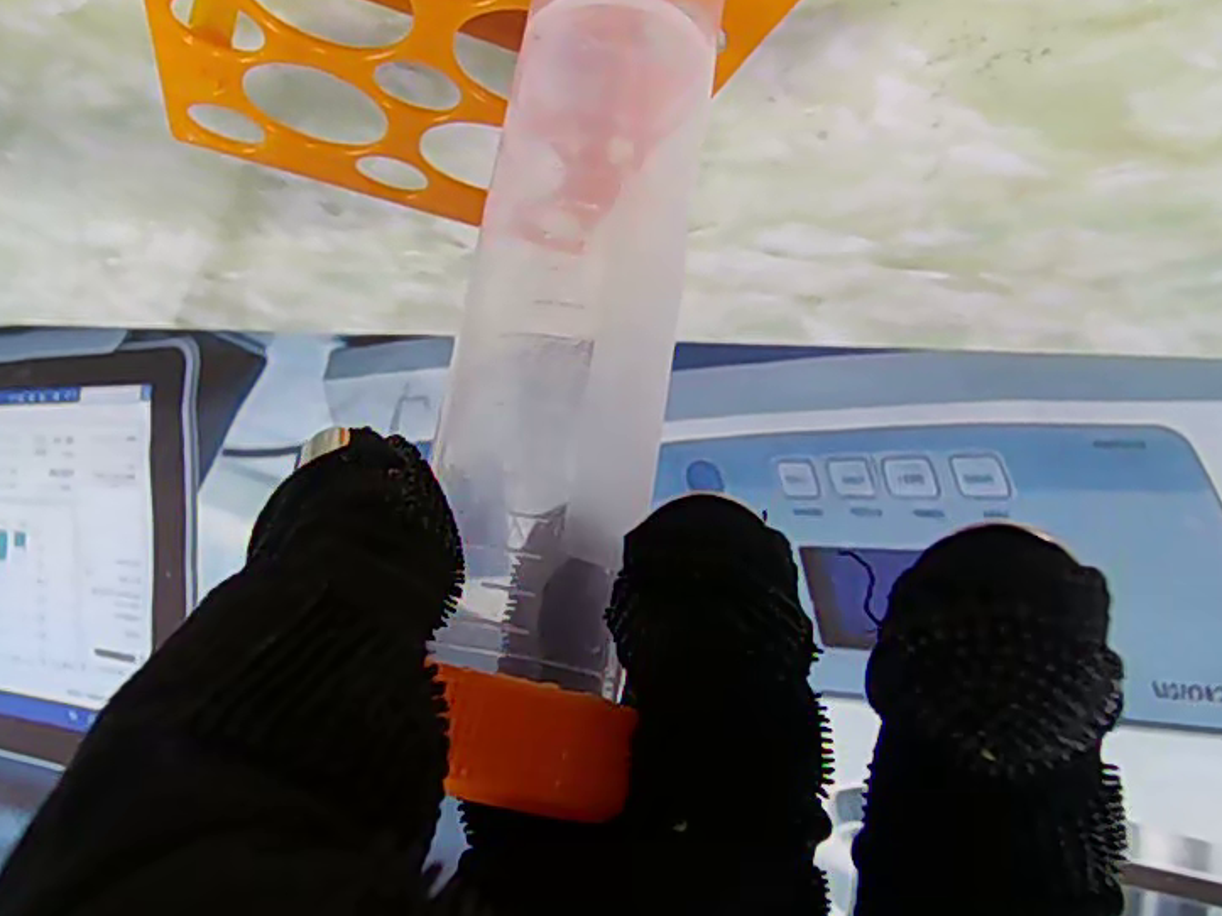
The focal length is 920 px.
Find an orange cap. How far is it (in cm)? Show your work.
Position in the image: (534, 736)
Edges: (516, 809), (542, 683)
Size in pixels = √((542 − 516)² + (809 − 683)²) = 129 px
Physical size ≈ 1.5 cm
Depth = focal length × physical size ÷ size in pixels = 920 × 1.5 ÷ 129 = 10.7 cm
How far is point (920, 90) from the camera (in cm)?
23.3
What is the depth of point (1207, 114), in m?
0.220
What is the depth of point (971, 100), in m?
0.232
